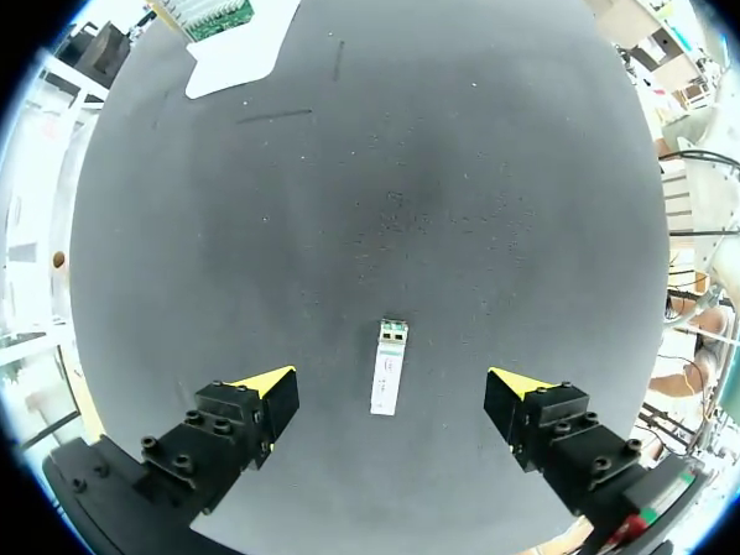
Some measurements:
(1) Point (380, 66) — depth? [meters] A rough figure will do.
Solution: 0.13 meters
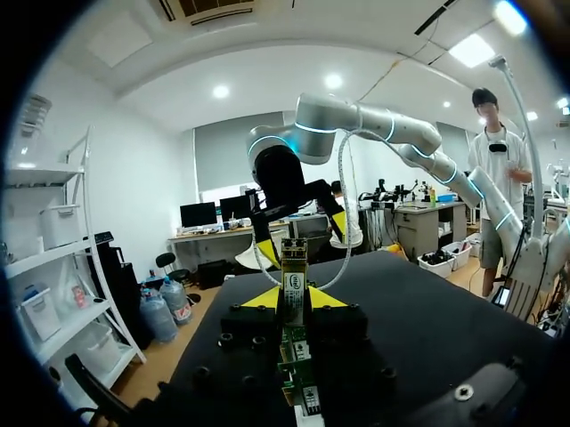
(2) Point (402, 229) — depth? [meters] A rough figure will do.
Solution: 1.95 meters
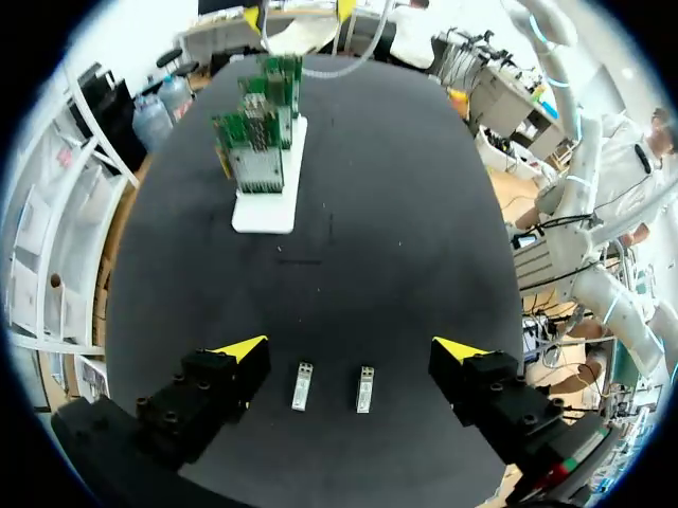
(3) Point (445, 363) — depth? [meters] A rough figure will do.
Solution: 0.09 meters
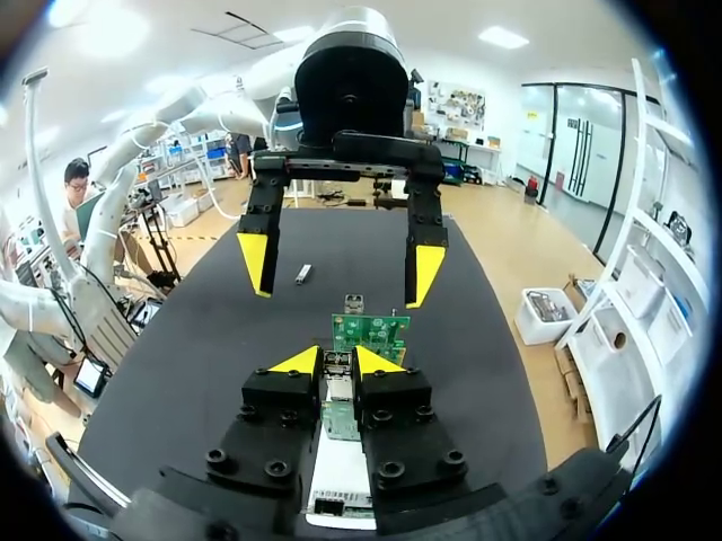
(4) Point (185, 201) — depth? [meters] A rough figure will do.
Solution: 2.77 meters
